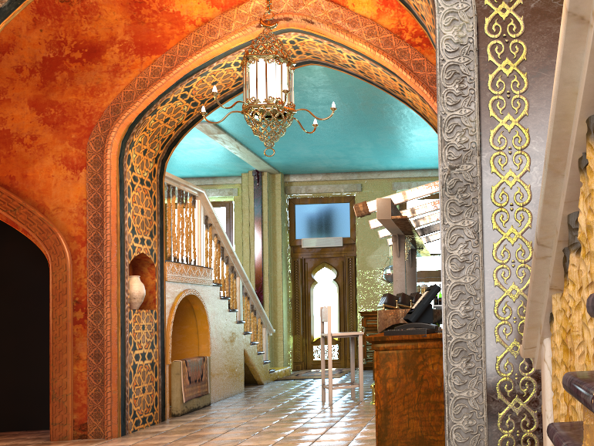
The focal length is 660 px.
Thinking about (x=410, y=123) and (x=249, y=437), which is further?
(x=410, y=123)

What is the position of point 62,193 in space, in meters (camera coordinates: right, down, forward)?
(-2.39, -0.28, 8.11)

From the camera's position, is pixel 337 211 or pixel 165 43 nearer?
pixel 165 43

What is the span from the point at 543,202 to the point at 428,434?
2.25 meters

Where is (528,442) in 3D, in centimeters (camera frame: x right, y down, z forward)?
(133, 129, 359)

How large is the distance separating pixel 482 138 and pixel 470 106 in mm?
207

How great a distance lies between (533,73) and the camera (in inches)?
153

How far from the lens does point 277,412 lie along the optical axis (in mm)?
8545

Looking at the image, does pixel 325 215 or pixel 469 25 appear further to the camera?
pixel 325 215

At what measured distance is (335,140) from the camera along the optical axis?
1270cm

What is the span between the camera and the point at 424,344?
3897 millimetres

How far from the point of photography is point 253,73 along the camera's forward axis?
6577 mm

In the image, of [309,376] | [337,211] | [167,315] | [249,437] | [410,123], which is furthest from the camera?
[337,211]

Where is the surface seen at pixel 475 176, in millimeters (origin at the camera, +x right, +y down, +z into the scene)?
(1012, -286, 3785)

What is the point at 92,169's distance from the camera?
8.04 m

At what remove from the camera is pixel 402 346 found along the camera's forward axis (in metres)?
3.93

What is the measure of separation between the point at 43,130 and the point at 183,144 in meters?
5.09

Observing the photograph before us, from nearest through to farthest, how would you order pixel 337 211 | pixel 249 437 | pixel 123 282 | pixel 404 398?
pixel 404 398
pixel 249 437
pixel 123 282
pixel 337 211

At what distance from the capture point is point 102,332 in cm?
778

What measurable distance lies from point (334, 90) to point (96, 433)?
17.6ft

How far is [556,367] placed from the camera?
7.49 feet

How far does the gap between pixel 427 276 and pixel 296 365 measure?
3.54 m

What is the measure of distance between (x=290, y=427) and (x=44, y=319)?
3396mm
